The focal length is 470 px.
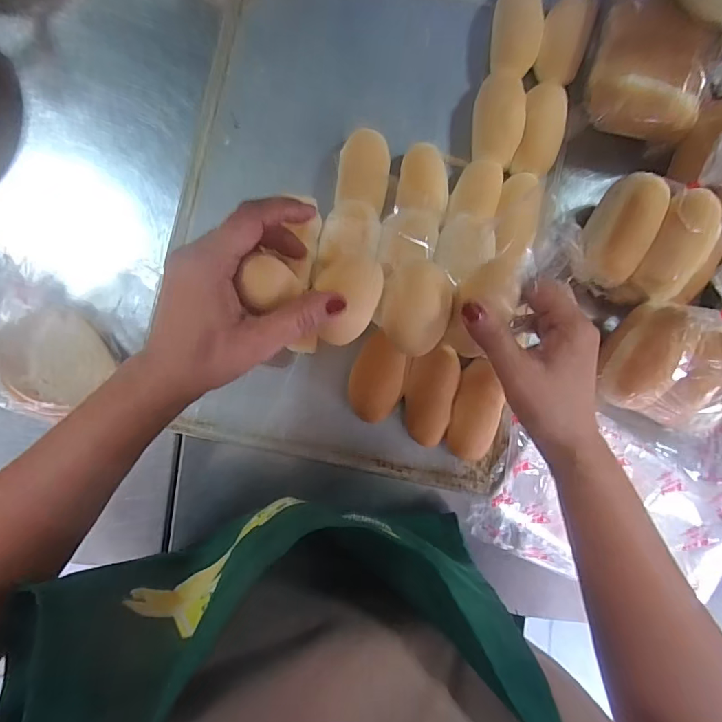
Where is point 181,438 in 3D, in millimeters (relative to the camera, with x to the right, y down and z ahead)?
(-158, 68, 411)

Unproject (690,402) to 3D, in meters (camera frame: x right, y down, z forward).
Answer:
(0.260, 0.033, 0.368)

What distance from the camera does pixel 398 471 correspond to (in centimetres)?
41.1

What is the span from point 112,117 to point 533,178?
38.0 centimetres

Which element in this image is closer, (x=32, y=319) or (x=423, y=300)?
(x=423, y=300)

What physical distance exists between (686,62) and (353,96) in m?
0.27

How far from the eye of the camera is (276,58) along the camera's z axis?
420 millimetres

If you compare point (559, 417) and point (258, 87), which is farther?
point (258, 87)

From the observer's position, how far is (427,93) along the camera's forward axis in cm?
43.0

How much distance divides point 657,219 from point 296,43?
1.127 ft

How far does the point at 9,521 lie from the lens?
9.50 inches

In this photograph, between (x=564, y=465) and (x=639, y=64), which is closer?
(x=564, y=465)

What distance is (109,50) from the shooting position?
16.64 inches

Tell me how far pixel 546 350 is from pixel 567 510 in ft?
0.36

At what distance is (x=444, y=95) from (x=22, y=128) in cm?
38.1

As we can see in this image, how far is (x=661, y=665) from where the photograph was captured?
0.26 m

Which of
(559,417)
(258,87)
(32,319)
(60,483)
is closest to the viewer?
(60,483)

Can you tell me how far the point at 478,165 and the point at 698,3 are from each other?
184 mm

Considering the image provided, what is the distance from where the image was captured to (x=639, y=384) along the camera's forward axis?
369mm

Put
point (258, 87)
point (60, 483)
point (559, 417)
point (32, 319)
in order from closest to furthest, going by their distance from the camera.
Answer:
1. point (60, 483)
2. point (559, 417)
3. point (32, 319)
4. point (258, 87)

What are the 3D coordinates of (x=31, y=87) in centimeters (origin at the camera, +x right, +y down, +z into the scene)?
(-29.6, -24.6, 41.9)

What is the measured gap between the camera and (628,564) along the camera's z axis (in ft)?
0.94

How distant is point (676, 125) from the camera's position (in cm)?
38.2
